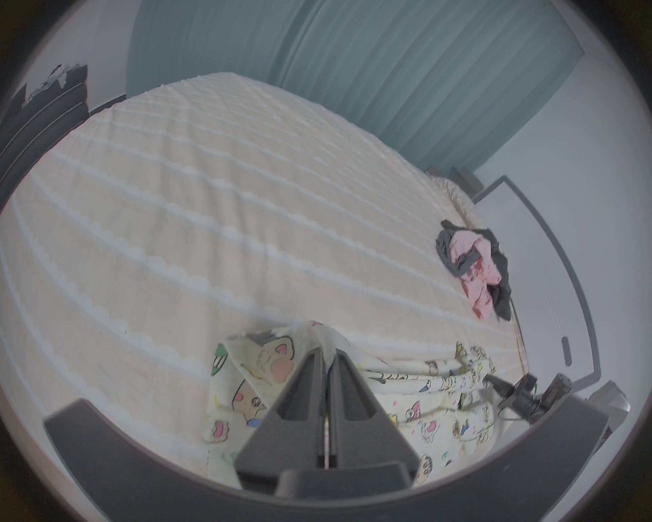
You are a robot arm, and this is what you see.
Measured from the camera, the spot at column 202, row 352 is 13.2 centimeters away.
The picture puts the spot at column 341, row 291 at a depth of 24.3 centimeters.
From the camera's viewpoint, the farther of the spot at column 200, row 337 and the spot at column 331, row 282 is the spot at column 331, row 282.
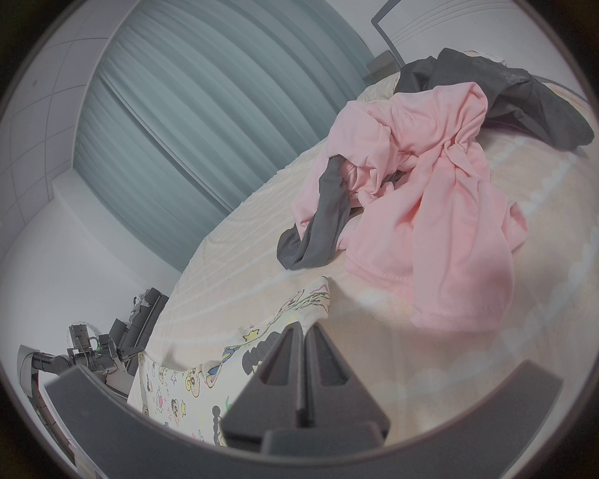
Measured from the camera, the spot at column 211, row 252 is 69.8 centimeters away.
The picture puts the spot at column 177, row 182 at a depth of 129.2 centimeters.
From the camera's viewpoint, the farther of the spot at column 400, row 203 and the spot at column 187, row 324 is the spot at column 187, row 324.
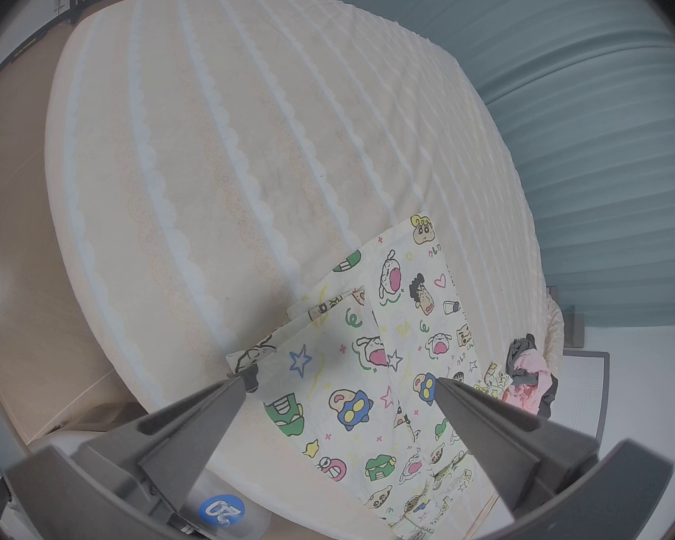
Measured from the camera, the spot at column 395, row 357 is 23.4 centimeters away.
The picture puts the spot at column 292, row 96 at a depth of 20.6 centimeters.
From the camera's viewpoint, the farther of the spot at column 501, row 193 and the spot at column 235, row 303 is the spot at column 501, row 193.
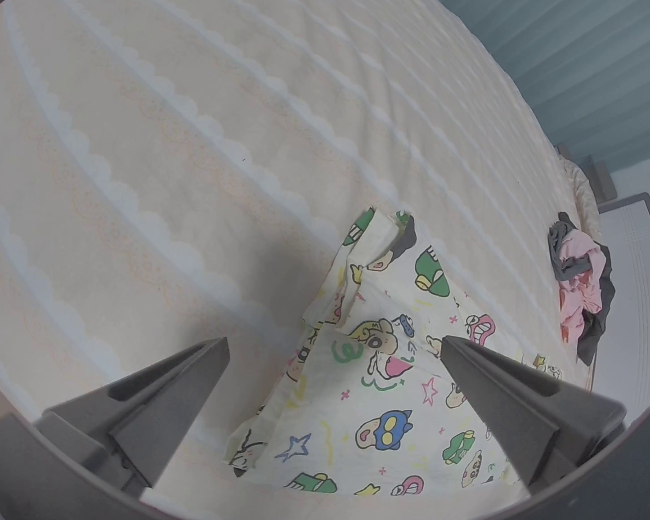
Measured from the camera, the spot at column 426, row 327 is 20.0 centimeters away.
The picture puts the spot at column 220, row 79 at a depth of 14.8 centimeters.
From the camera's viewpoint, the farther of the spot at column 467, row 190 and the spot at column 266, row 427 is the spot at column 467, row 190.
